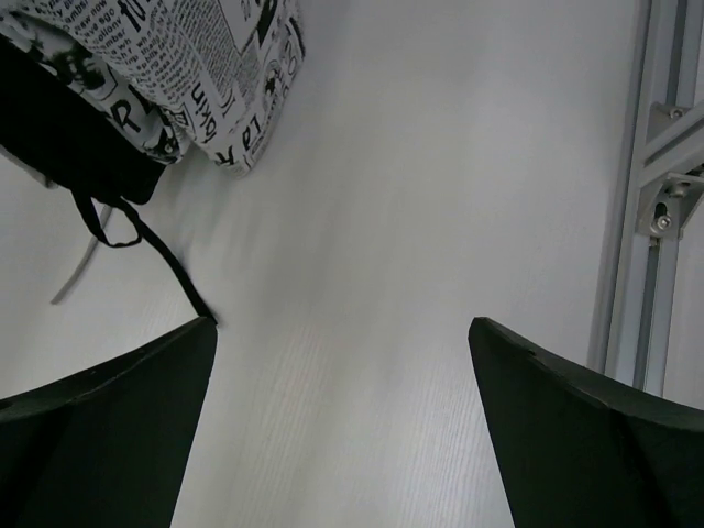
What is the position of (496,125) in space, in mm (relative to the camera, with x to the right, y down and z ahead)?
(142, -139, 420)

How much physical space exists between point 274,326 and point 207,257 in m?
0.095

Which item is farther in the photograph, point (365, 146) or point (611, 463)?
point (365, 146)

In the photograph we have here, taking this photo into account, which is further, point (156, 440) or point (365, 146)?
point (365, 146)

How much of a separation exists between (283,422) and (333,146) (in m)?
0.267

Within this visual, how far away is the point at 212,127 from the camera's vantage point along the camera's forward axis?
0.320 m

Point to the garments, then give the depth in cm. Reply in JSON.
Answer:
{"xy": [226, 83], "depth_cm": 31.1}

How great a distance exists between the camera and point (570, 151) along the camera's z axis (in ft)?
1.344

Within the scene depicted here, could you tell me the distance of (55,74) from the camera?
0.230m

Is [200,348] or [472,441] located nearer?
[200,348]

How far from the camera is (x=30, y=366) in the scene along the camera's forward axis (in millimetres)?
413

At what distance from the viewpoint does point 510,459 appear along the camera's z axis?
0.369 feet

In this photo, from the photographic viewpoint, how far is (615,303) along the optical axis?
0.362 meters

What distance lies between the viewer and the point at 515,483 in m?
0.110

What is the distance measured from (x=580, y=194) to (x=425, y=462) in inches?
11.13

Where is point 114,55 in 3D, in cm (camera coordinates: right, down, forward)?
(-11.9, -10.7, 21.5)

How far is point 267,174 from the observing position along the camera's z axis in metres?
0.430

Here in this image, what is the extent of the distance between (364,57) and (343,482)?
1.349 ft
